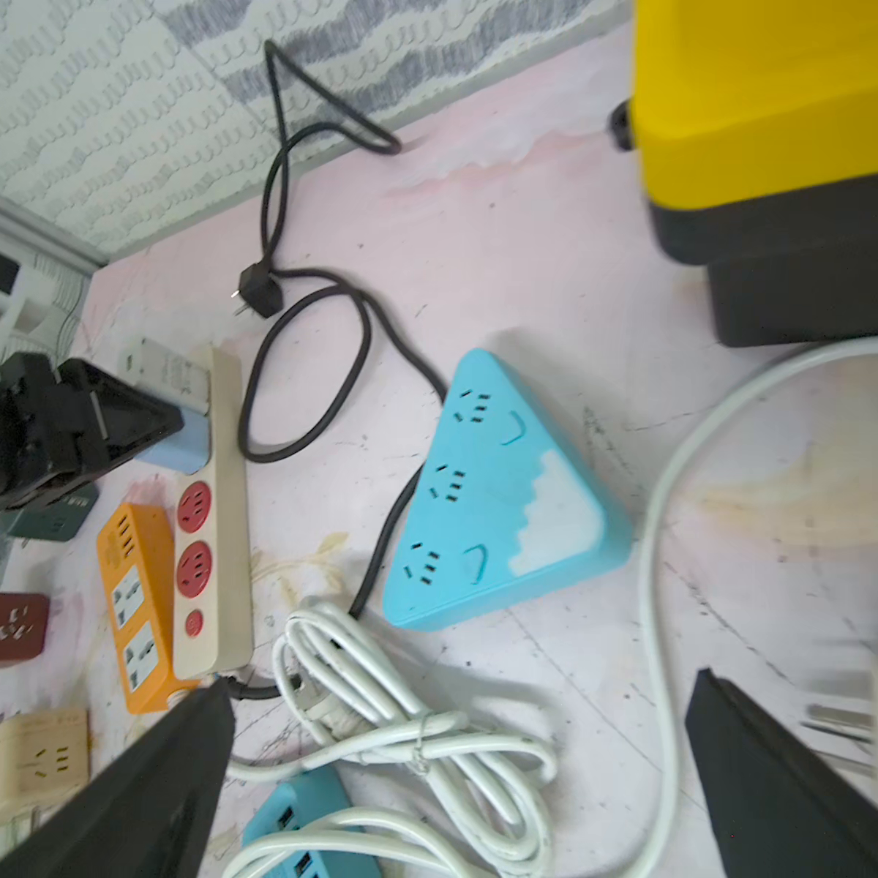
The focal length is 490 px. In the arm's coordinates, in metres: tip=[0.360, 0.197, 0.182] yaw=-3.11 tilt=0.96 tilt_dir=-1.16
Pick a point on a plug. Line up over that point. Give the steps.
Plug: at (258, 287)
Going straight down, the gripper lands at: (624, 679)
Error right in the picture ≈ -0.259 m
Error up in the picture ≈ 0.275 m
Picture right, in the arm's axes = (cos(yaw), sin(yaw)) = (cos(-3.11), sin(-3.11)) = (-1.000, -0.032)
Picture up, in the arm's axes = (-sin(yaw), cos(yaw)) = (0.032, -1.000)
Move = error right × picture right + error up × picture up = -0.259 × (-1.000, -0.032) + 0.275 × (0.032, -1.000) = (0.268, -0.267) m
New position = tip + move = (0.360, 0.197) + (0.268, -0.267) = (0.628, -0.070) m
Length of the move = √(0.268² + (-0.267)²) = 0.378 m
Lined up to begin with (within 0.02 m)? 0.378 ≥ 0.02, so no
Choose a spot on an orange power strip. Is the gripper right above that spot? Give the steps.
Orange power strip: at (136, 538)
Going straight down, the gripper lands at: (624, 679)
Error right in the picture ≈ -0.368 m
Error up in the picture ≈ 0.089 m
Picture right, in the arm's axes = (cos(yaw), sin(yaw)) = (cos(-3.11), sin(-3.11)) = (-1.000, -0.032)
Picture up, in the arm's axes = (-sin(yaw), cos(yaw)) = (0.032, -1.000)
Move = error right × picture right + error up × picture up = -0.368 × (-1.000, -0.032) + 0.089 × (0.032, -1.000) = (0.371, -0.077) m
New position = tip + move = (0.360, 0.197) + (0.371, -0.077) = (0.731, 0.120) m
Length of the move = √(0.371² + (-0.077)²) = 0.379 m
Lined up (within 0.02 m)? 0.379 ≥ 0.02, so no
